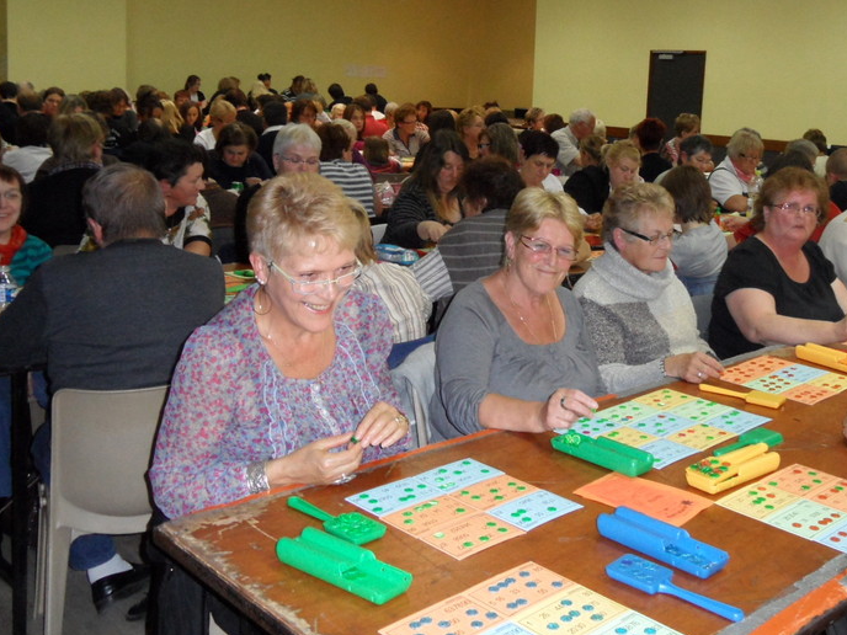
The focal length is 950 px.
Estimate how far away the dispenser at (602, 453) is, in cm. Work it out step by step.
Edge pixels: (554, 435), (652, 469)
Physical span ≈ 20.6 cm
Span in pixels = √((652 - 554)² + (469 - 435)²) = 104 px
Depth = focal length × physical span / span in pixels = 950 × 20.6 / 104 = 188.2 cm
